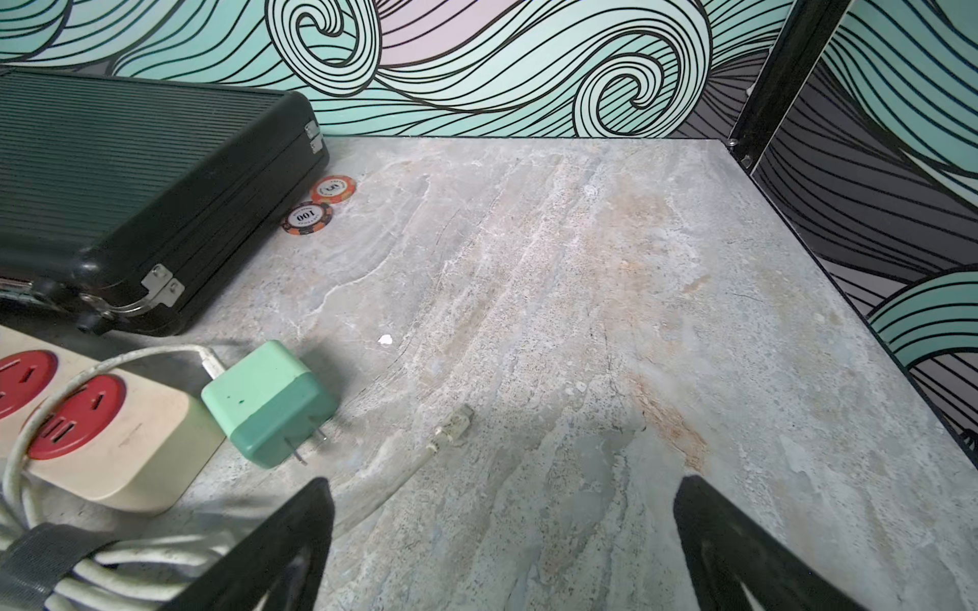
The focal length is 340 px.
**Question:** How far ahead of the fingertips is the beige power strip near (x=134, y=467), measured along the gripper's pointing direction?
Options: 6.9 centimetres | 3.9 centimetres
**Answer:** 3.9 centimetres

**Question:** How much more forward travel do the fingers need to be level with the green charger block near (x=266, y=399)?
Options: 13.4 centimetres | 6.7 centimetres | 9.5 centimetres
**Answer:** 6.7 centimetres

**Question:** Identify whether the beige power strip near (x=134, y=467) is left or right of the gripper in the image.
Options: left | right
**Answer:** left

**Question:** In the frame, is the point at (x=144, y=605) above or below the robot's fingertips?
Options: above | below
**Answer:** below

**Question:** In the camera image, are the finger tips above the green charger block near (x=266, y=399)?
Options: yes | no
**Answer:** no

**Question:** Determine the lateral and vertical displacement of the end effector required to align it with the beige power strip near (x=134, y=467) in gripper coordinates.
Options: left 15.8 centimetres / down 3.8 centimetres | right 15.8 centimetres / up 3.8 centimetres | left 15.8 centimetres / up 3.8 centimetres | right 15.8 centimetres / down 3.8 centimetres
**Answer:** left 15.8 centimetres / down 3.8 centimetres

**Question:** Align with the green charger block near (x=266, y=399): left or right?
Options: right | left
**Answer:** left

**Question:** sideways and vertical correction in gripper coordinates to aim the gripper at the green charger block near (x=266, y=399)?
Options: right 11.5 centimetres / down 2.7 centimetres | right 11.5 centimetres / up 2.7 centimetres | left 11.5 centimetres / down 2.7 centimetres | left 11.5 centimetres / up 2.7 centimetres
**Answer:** left 11.5 centimetres / down 2.7 centimetres

